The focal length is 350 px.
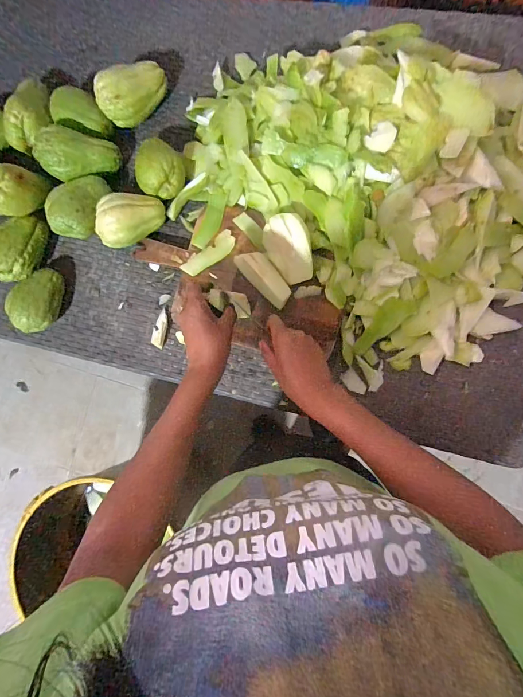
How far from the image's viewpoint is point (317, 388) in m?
0.426

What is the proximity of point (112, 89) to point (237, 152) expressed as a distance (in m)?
0.239

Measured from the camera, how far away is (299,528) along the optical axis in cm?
22.6

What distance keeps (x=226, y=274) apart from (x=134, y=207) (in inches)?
7.52

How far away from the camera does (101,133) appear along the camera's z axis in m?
0.652

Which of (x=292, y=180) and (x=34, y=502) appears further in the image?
(x=34, y=502)

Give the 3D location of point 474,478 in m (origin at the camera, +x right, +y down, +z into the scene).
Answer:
(0.703, 0.430, 1.161)

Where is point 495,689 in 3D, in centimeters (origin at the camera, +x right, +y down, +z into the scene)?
(10.0, 14.6, 15.1)

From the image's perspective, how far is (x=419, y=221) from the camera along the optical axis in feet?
1.720

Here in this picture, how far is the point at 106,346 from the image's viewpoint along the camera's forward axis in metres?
0.669

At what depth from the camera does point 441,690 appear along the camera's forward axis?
0.156 metres

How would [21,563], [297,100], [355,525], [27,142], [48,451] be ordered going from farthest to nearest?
[48,451]
[21,563]
[27,142]
[297,100]
[355,525]

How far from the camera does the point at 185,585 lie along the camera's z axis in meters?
0.204

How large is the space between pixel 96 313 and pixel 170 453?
1.341ft

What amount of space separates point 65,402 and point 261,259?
1.159 m

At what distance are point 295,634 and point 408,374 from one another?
481 mm

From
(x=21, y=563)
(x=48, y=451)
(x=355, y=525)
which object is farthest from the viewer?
(x=48, y=451)

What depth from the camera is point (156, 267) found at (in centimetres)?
66.4

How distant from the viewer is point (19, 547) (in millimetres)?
846

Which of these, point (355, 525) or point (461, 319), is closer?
point (355, 525)

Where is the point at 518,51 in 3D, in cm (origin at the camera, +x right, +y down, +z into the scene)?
(42.6, -49.3, 58.3)

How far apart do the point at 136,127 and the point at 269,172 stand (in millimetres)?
307

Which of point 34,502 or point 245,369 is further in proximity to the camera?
point 34,502
